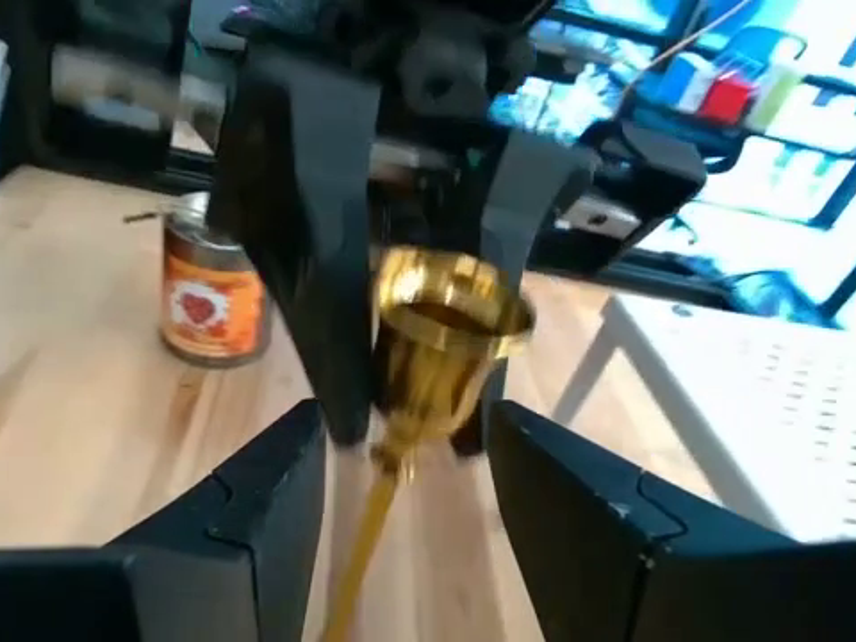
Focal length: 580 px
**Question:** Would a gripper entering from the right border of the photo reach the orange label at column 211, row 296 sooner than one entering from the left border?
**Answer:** no

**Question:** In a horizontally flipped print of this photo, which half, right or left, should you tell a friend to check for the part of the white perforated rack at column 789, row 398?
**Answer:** left

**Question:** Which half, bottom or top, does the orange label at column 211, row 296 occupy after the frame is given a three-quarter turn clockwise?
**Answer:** bottom

